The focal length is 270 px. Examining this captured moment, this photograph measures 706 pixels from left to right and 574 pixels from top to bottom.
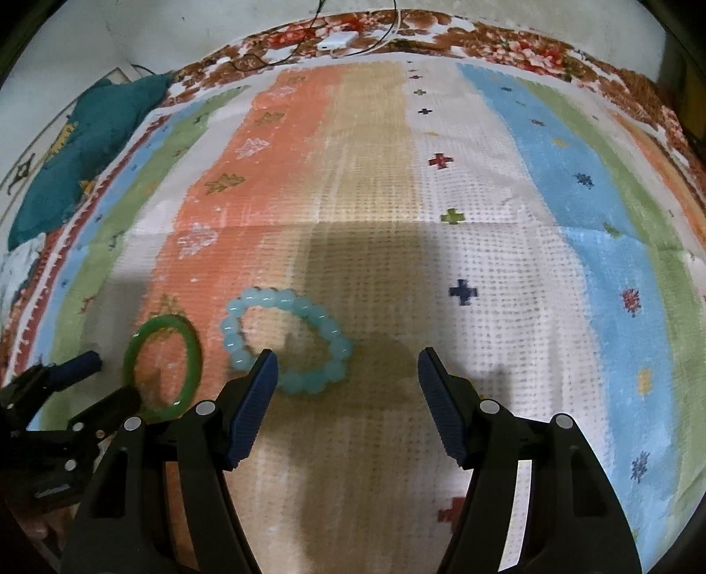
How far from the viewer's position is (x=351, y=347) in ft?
0.436

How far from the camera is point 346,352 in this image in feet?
0.433

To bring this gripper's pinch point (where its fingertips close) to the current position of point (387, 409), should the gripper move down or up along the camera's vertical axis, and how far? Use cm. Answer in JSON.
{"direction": "down", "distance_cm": 1.9}

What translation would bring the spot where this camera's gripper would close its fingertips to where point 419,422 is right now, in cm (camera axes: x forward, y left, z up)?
(-1.9, -2.9, -2.4)

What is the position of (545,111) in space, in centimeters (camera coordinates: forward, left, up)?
(23.5, -26.0, 23.9)

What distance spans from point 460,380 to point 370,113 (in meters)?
0.275

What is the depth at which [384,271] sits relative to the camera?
0.151 metres

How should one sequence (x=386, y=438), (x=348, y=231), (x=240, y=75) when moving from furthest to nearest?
(x=240, y=75) → (x=348, y=231) → (x=386, y=438)

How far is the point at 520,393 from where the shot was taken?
0.106 meters

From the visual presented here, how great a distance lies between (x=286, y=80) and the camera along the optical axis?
0.345m

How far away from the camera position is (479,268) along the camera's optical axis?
142mm

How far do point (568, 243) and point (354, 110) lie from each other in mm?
252

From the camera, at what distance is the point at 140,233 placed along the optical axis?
0.682 ft

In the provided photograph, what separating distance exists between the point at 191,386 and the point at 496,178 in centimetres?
25.3

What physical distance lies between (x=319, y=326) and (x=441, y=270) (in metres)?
0.073

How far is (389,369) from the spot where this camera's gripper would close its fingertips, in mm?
17

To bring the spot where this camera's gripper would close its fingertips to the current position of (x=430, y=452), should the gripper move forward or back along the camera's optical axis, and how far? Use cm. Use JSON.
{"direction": "back", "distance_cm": 2.7}

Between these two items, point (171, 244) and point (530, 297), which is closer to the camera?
point (530, 297)

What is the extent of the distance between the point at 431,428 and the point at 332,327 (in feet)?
0.229

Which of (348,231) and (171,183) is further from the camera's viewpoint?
(171,183)

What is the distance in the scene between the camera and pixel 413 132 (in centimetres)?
22.0

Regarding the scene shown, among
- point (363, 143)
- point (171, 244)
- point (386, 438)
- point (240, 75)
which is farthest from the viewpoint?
point (240, 75)

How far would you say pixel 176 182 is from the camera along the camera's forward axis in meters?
0.241

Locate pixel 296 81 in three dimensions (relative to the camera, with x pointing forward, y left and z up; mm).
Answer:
(333, 88, 330)

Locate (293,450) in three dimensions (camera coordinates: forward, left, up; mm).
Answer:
(111, 28, -76)

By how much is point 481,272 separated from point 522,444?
0.100 m
